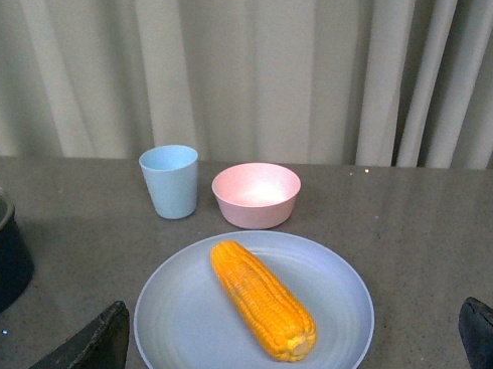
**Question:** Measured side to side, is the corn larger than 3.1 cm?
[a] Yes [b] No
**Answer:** [a] Yes

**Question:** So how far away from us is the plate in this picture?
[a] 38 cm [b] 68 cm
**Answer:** [a] 38 cm

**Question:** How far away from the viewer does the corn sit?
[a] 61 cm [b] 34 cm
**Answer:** [b] 34 cm

